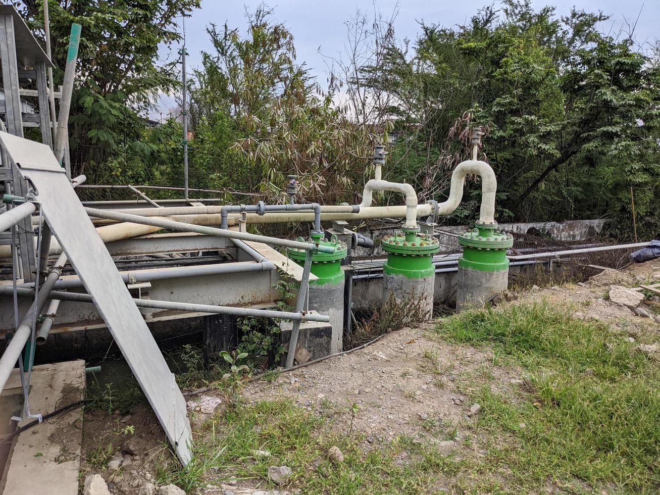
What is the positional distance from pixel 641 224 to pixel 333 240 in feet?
31.8

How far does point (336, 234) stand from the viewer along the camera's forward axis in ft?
18.8

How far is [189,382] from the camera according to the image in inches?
130

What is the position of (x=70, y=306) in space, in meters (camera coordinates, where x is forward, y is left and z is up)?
(3.03, 1.73, -0.40)

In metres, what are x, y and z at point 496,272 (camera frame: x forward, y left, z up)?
(6.41, -2.35, -0.35)

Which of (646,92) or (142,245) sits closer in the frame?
(142,245)

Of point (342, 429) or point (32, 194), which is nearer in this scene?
point (32, 194)

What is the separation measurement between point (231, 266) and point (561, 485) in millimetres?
2452

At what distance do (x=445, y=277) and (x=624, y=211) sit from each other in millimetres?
6636

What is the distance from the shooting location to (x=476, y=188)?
11.2 metres

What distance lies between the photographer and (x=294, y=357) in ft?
12.2

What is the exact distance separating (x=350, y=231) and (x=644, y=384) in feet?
11.9

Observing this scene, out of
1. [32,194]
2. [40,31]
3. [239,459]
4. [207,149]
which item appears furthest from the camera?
[207,149]

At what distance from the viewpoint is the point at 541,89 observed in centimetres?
1033

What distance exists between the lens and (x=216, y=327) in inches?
143

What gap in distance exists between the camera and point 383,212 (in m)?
6.26

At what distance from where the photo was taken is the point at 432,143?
10922 millimetres

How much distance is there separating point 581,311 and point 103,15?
8029 millimetres

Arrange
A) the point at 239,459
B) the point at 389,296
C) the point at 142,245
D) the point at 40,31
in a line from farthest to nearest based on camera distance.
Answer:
the point at 40,31 → the point at 389,296 → the point at 142,245 → the point at 239,459

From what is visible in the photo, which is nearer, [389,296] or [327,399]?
[327,399]

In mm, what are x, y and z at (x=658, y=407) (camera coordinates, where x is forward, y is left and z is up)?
(3049, -2204, -1075)

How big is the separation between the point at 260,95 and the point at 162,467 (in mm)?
8315

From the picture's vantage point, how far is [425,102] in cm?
1068
